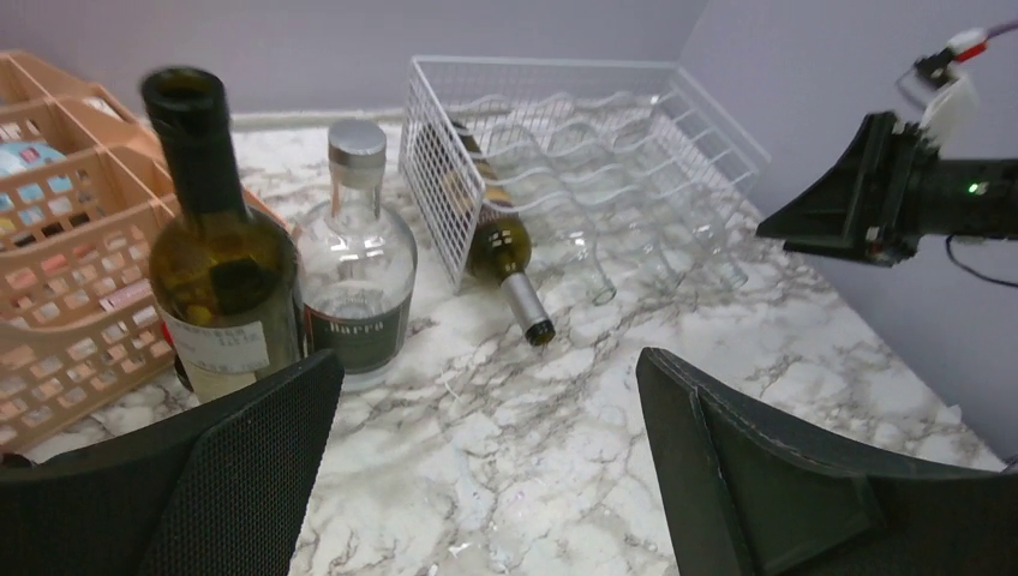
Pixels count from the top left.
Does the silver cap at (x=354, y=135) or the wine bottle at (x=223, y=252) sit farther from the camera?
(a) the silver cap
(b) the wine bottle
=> (a) the silver cap
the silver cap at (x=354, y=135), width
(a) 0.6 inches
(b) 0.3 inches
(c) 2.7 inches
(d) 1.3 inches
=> (d) 1.3 inches
